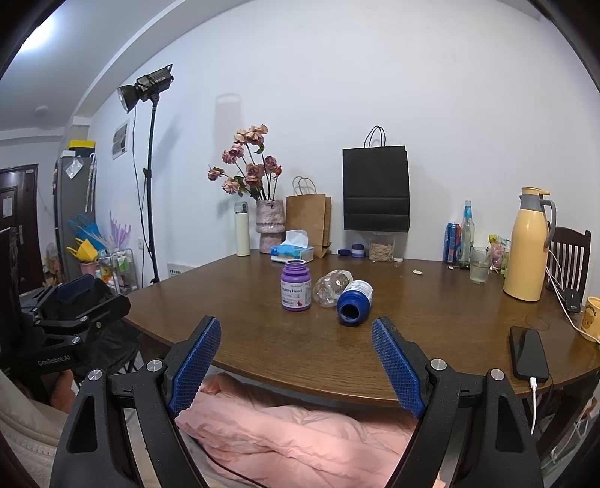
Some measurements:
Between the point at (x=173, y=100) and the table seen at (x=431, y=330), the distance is 190.2 centimeters.
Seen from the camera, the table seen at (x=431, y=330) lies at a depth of 35.8 centimeters.
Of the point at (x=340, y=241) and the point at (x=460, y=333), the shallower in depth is the point at (x=460, y=333).
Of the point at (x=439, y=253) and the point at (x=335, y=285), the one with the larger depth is the point at (x=439, y=253).
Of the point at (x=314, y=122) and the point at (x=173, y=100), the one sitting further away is the point at (x=173, y=100).
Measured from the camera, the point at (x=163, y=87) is 83.8 centimeters away.
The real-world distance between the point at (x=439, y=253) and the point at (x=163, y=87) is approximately 160.2 centimeters.
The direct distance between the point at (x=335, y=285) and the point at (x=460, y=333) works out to 27.9 centimeters.
